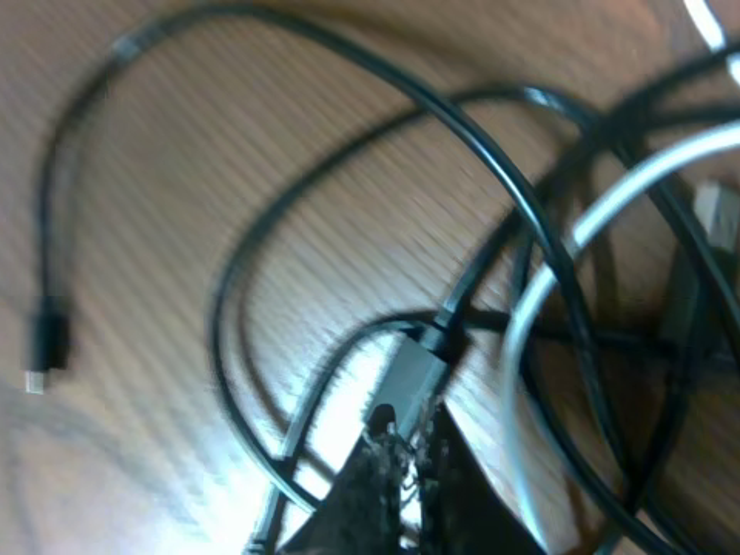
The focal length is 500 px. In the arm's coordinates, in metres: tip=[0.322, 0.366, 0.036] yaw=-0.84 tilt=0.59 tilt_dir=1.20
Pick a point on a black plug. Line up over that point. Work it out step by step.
Black plug: at (50, 322)
Where the gripper would land: (437, 422)
Gap right in the picture ≈ -0.135 m
Gap up in the picture ≈ 0.024 m
Picture right, in the arm's axes = (cos(yaw), sin(yaw)) = (cos(-0.84), sin(-0.84)) = (0.667, -0.745)
Picture up, in the arm's axes = (-sin(yaw), cos(yaw)) = (0.745, 0.667)
Move = gap right · picture right + gap up · picture up = -0.135 · (0.667, -0.745) + 0.024 · (0.745, 0.667) = (-0.072, 0.117) m
Target = tip + move = (0.322, 0.366) + (-0.072, 0.117) = (0.250, 0.483) m
Length of the move = √((-0.072)² + 0.117²) = 0.137 m
Already lined up (within 0.02 m)? 0.137 ≥ 0.02, so no
